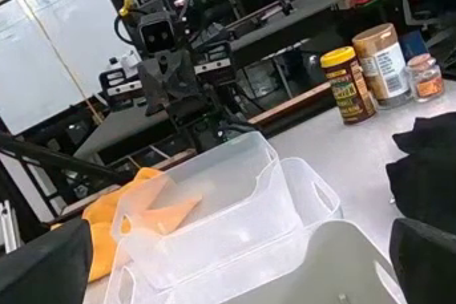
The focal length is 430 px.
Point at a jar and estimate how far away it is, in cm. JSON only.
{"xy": [423, 68], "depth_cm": 59.0}
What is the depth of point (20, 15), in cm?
207.4
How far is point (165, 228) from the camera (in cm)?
55.3
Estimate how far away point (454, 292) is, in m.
0.08
